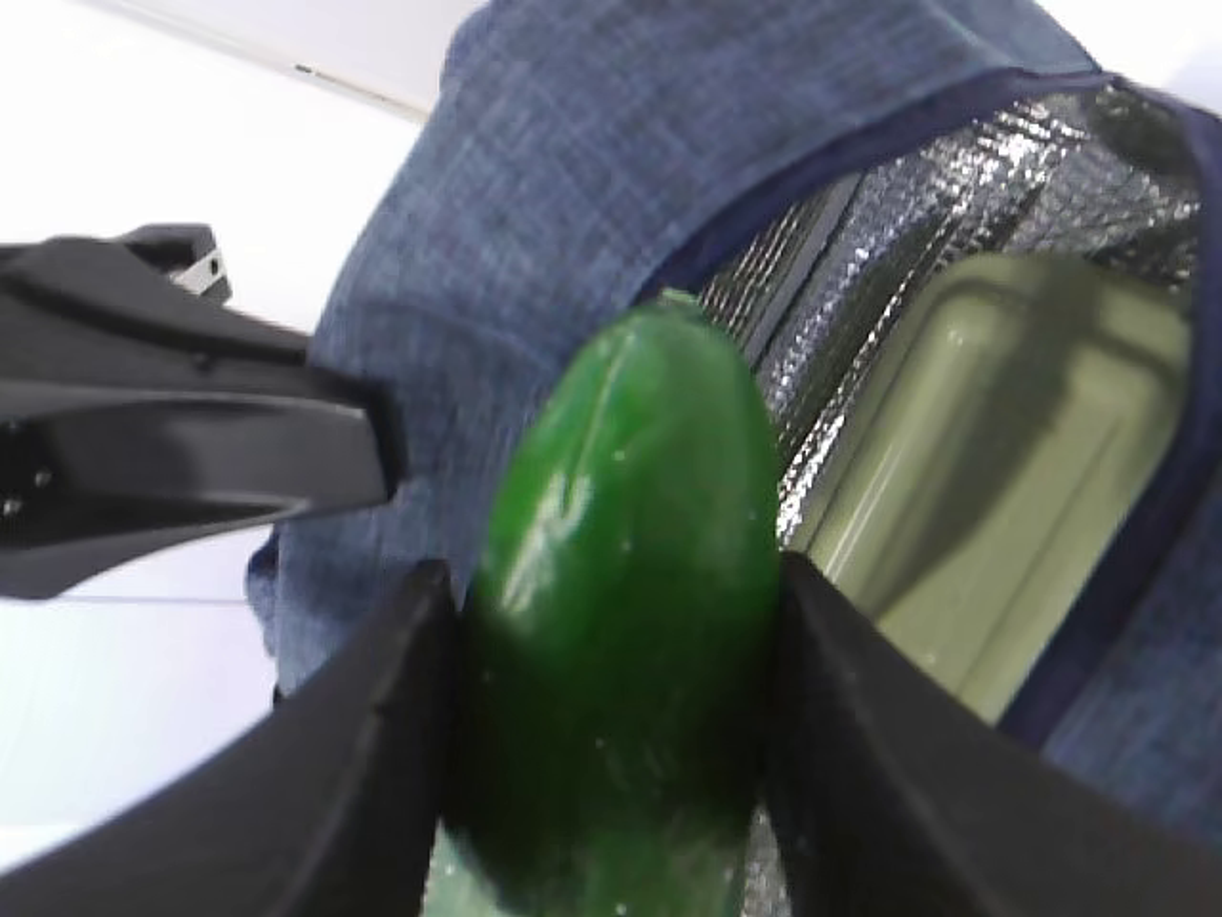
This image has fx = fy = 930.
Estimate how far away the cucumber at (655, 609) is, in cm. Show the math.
True span: about 3.3 cm
Edges: (472, 591), (772, 621)
Span in pixels = sqrt((772 - 472)^2 + (621 - 591)^2) = 301 px
Depth = focal length * true span / span in pixels = 930 * 3.3 / 301 = 10.2 cm
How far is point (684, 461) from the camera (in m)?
0.10
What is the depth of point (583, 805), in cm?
9.5
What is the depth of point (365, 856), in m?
0.07
